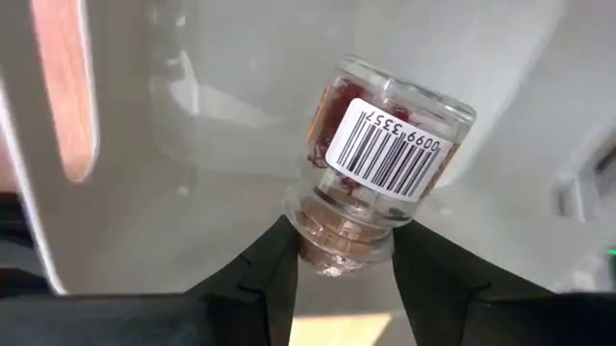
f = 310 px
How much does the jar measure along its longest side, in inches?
2.2 in

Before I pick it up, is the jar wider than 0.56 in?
yes

